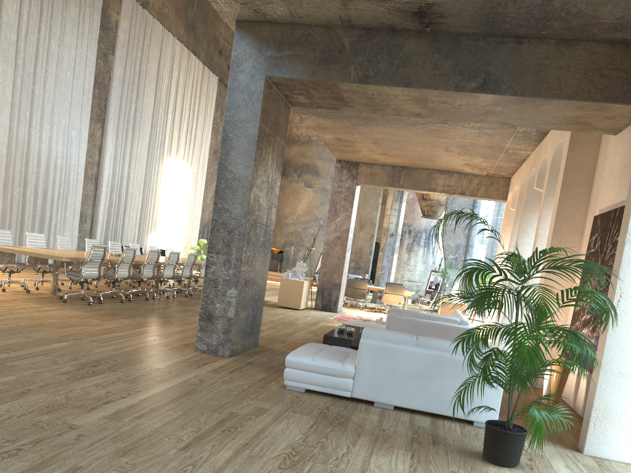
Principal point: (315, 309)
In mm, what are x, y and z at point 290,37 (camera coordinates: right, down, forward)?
(-279, -3043, 6045)

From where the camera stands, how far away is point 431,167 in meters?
12.9

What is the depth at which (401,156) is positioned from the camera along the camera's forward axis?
1215 centimetres

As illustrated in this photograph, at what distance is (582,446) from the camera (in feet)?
15.2

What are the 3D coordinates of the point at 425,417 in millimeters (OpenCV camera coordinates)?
(1017, 1001, 5008)

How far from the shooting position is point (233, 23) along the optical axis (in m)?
6.25

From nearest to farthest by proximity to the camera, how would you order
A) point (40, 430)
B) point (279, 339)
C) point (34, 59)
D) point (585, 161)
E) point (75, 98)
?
1. point (40, 430)
2. point (585, 161)
3. point (279, 339)
4. point (34, 59)
5. point (75, 98)

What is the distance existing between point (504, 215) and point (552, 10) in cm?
842

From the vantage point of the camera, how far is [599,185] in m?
6.80

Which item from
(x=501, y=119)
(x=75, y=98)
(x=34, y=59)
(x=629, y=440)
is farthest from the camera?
(x=75, y=98)

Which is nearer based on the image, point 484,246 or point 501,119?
point 501,119

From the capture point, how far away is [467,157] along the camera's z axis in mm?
11327

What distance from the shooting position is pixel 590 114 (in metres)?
5.84

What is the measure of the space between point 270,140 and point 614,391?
461cm

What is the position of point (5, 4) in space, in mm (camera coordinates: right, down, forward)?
(-7201, -7084, 12569)

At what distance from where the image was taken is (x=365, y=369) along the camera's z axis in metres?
5.14

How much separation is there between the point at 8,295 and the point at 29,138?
709cm

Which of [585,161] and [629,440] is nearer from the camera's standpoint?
[629,440]

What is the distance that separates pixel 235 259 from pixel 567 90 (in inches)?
156

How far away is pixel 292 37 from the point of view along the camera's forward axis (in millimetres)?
6043

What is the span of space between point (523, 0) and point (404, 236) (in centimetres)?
2197

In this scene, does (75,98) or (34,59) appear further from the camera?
(75,98)

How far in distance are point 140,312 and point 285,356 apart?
130 inches
